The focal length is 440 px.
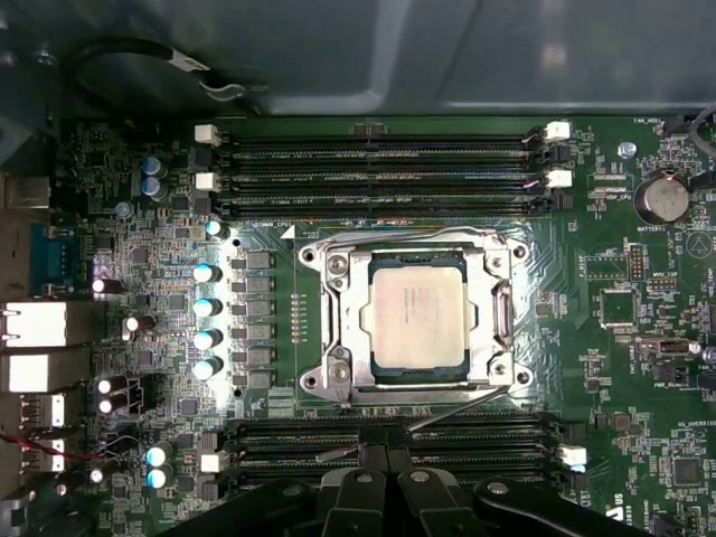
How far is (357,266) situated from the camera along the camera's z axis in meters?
0.190

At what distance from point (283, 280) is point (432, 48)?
10.9cm

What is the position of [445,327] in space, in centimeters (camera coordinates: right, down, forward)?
(3.7, 2.3, 18.9)

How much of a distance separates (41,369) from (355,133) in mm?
157

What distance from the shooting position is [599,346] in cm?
19.8

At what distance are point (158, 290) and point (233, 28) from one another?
0.112 m

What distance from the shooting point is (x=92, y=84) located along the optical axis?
16.5 cm

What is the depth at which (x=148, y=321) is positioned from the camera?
0.623 ft

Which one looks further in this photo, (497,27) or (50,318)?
(50,318)

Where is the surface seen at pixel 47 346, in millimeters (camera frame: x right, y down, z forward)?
(-119, 28, 168)

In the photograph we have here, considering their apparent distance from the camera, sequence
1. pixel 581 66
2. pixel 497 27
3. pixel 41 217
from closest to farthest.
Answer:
pixel 497 27 < pixel 581 66 < pixel 41 217

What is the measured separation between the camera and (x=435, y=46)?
148 mm

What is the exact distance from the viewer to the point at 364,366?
0.189m

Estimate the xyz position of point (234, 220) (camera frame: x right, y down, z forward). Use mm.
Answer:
(-55, -23, 195)

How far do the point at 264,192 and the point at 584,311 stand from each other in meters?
0.153

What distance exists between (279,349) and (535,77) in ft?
0.501

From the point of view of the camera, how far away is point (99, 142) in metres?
0.197

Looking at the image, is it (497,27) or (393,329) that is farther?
(393,329)

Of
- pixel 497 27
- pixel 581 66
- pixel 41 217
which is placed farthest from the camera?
pixel 41 217

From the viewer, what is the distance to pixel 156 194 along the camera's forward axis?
0.189 meters

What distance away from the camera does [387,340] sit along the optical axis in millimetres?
189

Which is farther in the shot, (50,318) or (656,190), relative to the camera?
(656,190)

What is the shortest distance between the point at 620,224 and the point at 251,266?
16.7cm
